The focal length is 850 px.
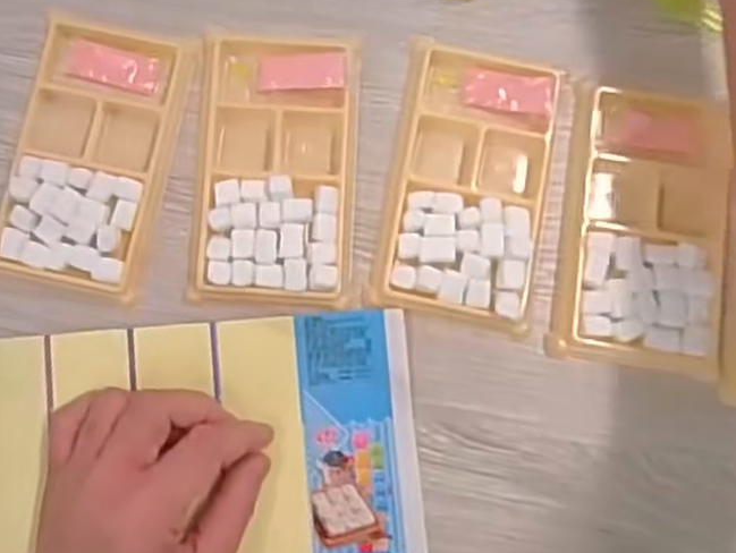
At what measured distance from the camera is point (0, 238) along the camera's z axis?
0.397m

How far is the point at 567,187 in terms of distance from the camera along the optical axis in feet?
1.423

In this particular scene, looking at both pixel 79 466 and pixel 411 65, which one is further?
pixel 411 65

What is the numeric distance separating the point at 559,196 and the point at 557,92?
5.2 centimetres

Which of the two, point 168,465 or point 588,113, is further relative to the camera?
point 588,113

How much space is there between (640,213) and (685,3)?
0.375 feet

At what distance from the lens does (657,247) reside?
1.409 feet

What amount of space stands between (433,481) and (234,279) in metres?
0.134

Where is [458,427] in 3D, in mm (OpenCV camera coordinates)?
(42, 70, 425)

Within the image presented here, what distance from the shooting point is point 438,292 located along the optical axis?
0.415 m

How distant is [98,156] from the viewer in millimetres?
405

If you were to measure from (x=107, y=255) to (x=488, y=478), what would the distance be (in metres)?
0.211

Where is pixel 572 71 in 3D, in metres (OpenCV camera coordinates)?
(0.104, -0.106, 0.441)

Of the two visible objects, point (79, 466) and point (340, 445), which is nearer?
point (79, 466)

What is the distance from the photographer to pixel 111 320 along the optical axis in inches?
15.92

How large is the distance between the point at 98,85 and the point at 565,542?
316mm

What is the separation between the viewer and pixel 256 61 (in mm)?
419

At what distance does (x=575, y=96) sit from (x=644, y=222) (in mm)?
70

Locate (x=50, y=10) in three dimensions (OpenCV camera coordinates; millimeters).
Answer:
(-163, -137, 412)

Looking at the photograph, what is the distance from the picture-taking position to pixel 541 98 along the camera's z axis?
1.405ft

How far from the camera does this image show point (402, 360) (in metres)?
0.419
